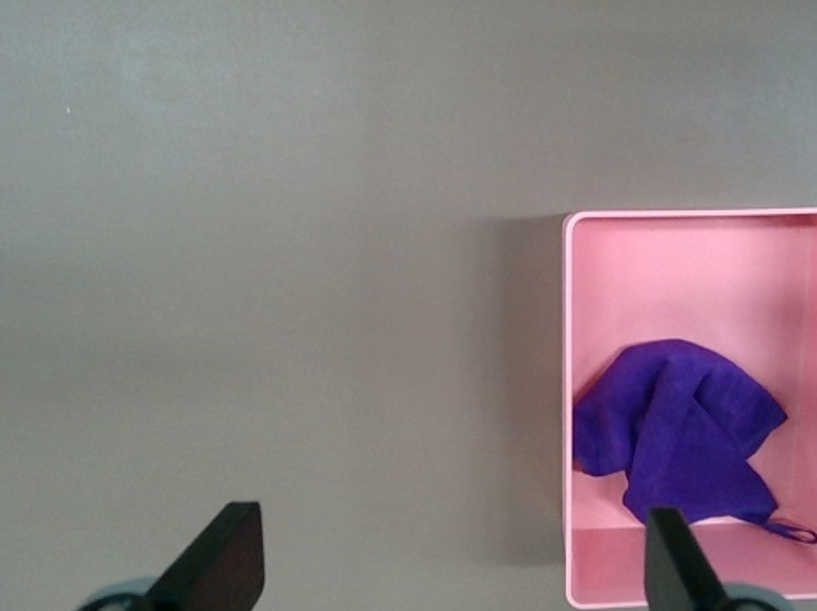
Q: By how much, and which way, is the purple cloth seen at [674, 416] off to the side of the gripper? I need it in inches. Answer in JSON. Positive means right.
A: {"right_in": 6.4}
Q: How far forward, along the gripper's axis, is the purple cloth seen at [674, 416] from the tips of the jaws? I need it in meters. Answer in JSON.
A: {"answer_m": 0.393}
